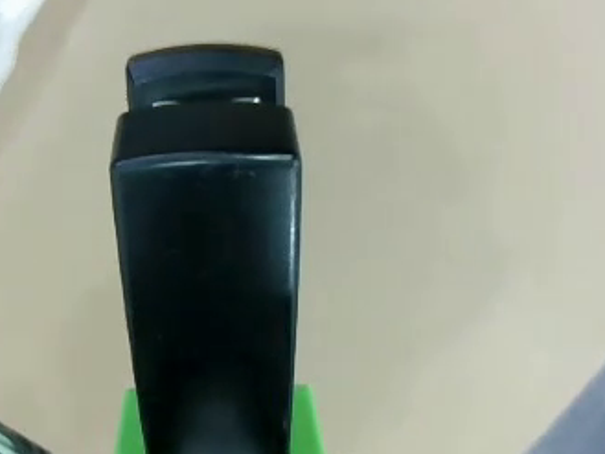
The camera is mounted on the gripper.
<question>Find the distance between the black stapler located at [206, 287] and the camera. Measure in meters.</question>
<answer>about 0.100 m</answer>
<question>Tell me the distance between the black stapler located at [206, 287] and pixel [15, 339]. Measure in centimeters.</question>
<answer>about 37.0 cm</answer>
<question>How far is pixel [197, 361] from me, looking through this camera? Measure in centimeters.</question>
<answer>about 10.5 cm</answer>
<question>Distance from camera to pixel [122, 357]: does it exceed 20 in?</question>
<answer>no</answer>
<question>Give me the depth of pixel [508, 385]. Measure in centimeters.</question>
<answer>about 50.9 cm</answer>
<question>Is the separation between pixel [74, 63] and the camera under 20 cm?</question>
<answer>no</answer>
